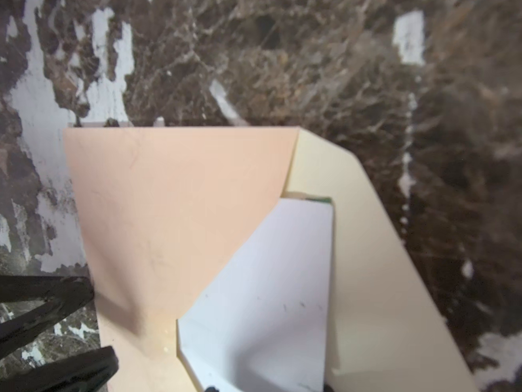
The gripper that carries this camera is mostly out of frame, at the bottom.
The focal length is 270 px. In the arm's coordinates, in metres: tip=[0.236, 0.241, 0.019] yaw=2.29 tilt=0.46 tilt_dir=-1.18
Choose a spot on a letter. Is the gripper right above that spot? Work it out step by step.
Letter: pixel (271, 297)
Spot straight below the gripper: (270, 366)
Error right in the picture ≈ 0.000 m
Error up in the picture ≈ 0.027 m
Picture right, in the arm's axes = (cos(yaw), sin(yaw)) = (cos(2.29), sin(2.29)) = (-0.659, 0.752)
Picture up, in the arm's axes = (-sin(yaw), cos(yaw)) = (-0.752, -0.659)
Move = error right · picture right + error up · picture up = 0.000 · (-0.659, 0.752) + 0.027 · (-0.752, -0.659) = (-0.020, -0.018) m
Target = tip + move = (0.236, 0.241) + (-0.020, -0.018) = (0.216, 0.223) m
Length of the move = √((-0.020)² + (-0.018)²) = 0.027 m
Lined up (within 0.02 m)? 0.027 ≥ 0.02, so no
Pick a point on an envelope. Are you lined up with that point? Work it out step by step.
Envelope: pixel (176, 203)
Spot straight below the gripper: (270, 366)
Error right in the picture ≈ -0.042 m
Error up in the picture ≈ 0.054 m
Picture right, in the arm's axes = (cos(yaw), sin(yaw)) = (cos(2.29), sin(2.29)) = (-0.659, 0.752)
Picture up, in the arm's axes = (-sin(yaw), cos(yaw)) = (-0.752, -0.659)
Move = error right · picture right + error up · picture up = -0.042 · (-0.659, 0.752) + 0.054 · (-0.752, -0.659) = (-0.013, -0.067) m
Target = tip + move = (0.236, 0.241) + (-0.013, -0.067) = (0.223, 0.174) m
Length of the move = √((-0.013)² + (-0.067)²) = 0.068 m
Lined up (within 0.02 m)? 0.068 ≥ 0.02, so no
